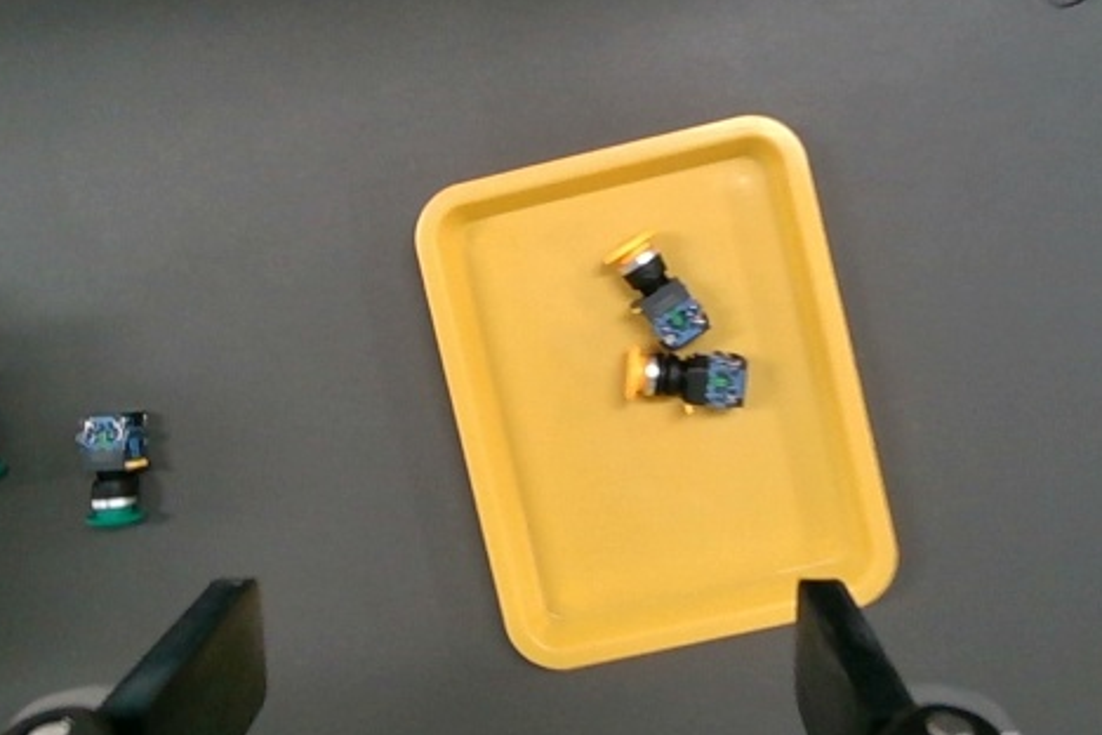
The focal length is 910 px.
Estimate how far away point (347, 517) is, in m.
0.652
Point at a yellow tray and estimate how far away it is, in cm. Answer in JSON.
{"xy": [646, 524], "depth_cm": 63.6}
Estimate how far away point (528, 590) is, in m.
0.632
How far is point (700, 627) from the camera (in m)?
0.620
